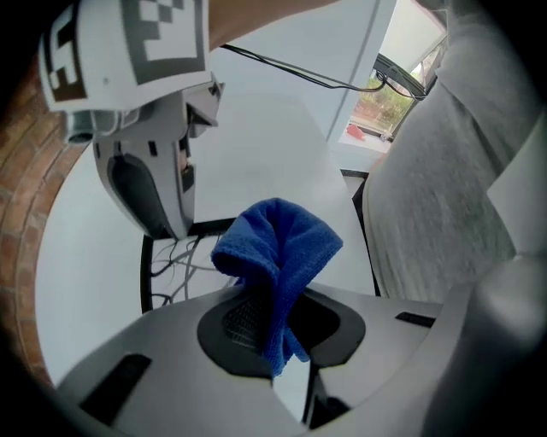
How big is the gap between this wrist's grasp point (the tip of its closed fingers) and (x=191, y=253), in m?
0.10

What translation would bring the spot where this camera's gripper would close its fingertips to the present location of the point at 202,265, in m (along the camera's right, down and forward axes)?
(-0.082, -0.005, 0.009)

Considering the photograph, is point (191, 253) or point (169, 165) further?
point (191, 253)

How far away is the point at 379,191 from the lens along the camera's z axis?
16.0cm

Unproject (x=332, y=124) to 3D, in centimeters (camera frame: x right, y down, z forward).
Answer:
(37.9, -61.1, 68.5)

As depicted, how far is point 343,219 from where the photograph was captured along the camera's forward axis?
0.16m

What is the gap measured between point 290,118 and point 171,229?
0.34 metres

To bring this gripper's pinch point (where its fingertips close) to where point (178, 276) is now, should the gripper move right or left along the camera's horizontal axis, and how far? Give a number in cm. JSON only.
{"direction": "left", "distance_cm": 10.8}

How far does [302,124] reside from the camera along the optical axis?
0.26m

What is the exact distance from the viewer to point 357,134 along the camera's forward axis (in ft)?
2.90

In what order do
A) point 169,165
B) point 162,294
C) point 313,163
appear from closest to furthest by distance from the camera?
point 169,165 < point 162,294 < point 313,163

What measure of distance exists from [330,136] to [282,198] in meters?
0.89

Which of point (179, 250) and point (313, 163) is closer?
point (179, 250)

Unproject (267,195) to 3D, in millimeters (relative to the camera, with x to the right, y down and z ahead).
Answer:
(-7, -29, 164)

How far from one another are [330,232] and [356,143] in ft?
3.81

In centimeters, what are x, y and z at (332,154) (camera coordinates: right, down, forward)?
(11.2, -12.4, 22.1)

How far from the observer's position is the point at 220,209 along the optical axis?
15.0cm

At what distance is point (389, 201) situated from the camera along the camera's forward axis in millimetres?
142

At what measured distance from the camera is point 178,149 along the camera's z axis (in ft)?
0.20

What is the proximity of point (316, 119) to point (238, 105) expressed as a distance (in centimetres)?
58.1

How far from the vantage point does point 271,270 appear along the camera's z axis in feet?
0.29

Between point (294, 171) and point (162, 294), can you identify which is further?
point (294, 171)

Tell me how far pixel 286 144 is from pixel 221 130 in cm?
14.1

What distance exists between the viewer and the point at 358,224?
16.1cm

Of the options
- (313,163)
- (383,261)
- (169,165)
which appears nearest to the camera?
(169,165)

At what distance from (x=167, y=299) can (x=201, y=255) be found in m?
0.06

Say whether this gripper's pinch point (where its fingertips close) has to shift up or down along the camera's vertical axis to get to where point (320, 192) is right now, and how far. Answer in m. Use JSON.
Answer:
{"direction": "up", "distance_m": 0.090}
